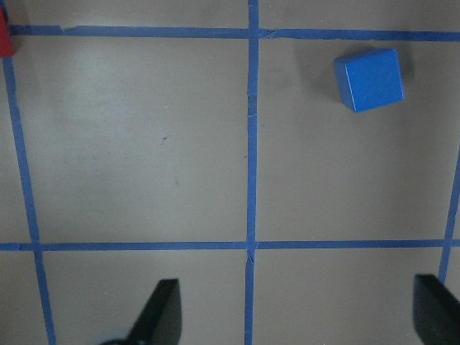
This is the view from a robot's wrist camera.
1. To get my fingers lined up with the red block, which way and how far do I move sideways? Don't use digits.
Left by twenty-seven centimetres
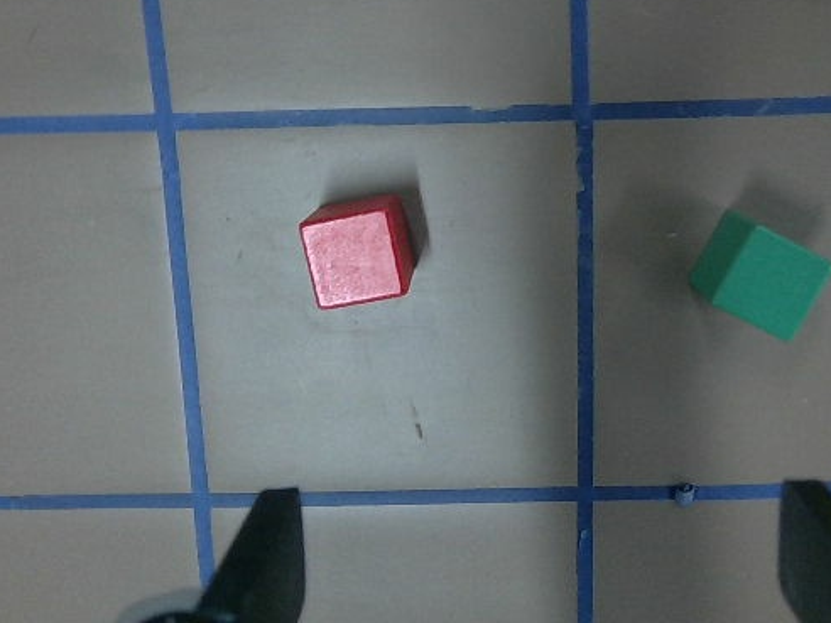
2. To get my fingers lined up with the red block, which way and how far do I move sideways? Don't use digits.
Left by eight centimetres
